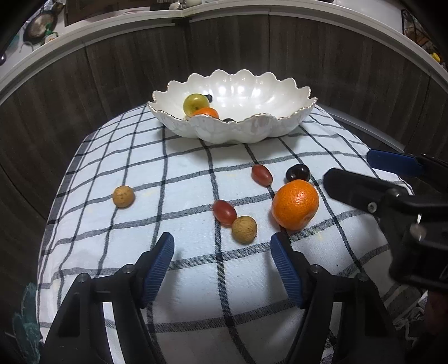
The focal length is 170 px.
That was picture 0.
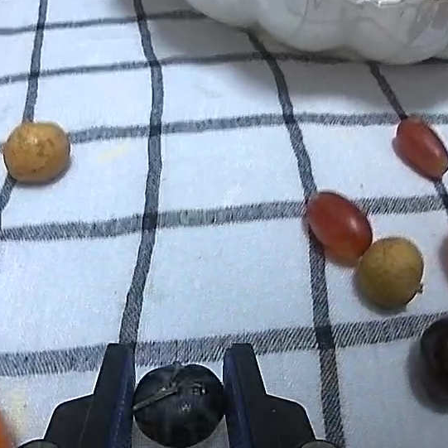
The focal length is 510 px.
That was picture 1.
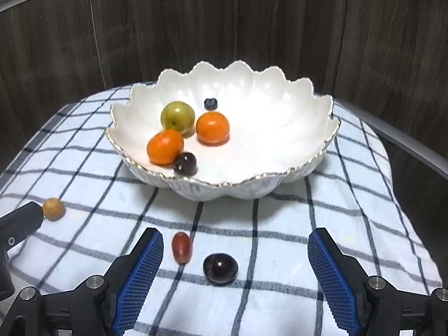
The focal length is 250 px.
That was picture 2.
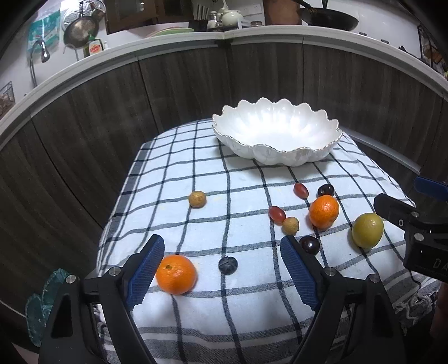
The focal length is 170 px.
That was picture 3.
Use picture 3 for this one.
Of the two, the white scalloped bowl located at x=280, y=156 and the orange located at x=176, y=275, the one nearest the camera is the orange.
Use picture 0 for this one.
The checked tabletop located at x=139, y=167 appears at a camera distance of 228 mm.
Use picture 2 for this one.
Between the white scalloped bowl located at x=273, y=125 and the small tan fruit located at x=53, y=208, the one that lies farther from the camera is the white scalloped bowl.
